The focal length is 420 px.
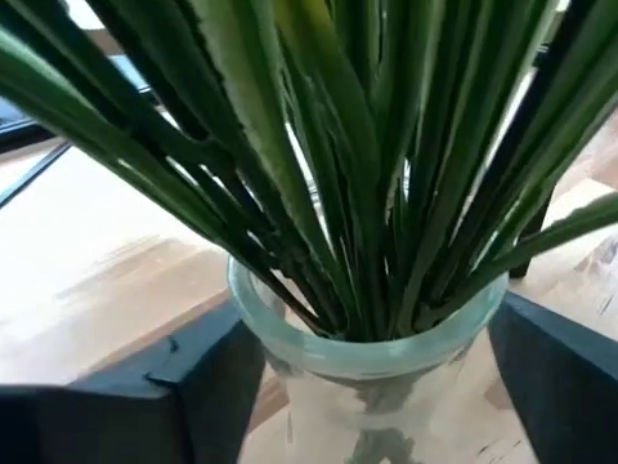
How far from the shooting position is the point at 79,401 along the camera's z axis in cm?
4.3

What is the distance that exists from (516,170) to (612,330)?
0.203 meters

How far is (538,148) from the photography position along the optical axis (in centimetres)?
6.1

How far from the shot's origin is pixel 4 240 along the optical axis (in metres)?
0.327

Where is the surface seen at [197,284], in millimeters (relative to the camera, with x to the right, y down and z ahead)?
(-69, 33, 269)

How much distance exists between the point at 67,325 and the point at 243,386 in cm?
21.1

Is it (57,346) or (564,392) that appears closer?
(564,392)

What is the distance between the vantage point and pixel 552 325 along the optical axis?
7.8 centimetres

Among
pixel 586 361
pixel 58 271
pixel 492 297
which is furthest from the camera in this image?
pixel 58 271

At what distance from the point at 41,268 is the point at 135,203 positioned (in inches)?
3.22

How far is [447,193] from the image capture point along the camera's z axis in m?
0.067

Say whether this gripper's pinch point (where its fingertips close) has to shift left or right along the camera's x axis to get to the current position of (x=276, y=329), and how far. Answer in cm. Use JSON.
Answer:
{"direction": "left", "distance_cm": 2.7}

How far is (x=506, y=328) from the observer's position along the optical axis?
0.091 meters

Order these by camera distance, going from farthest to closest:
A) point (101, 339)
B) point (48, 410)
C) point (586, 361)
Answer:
point (101, 339) → point (586, 361) → point (48, 410)

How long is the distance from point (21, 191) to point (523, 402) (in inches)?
16.67

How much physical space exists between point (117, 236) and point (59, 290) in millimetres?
55

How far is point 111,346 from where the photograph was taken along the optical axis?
0.782 ft

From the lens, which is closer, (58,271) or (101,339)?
(101,339)

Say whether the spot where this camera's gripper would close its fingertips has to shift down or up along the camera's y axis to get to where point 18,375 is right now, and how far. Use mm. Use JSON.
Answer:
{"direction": "down", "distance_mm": 55}

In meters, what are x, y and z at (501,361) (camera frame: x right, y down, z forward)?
(0.045, 0.030, 0.094)

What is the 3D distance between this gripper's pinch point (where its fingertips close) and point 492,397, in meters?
0.120

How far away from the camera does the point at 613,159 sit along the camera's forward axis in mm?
332

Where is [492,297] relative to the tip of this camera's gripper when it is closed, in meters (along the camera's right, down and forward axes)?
(0.022, -0.005, -0.016)

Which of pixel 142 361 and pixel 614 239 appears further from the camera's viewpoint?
pixel 614 239

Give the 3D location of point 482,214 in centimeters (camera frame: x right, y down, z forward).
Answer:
(3.1, -0.3, 7.1)

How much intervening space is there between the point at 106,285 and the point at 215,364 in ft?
0.769

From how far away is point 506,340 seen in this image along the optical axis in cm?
9.1
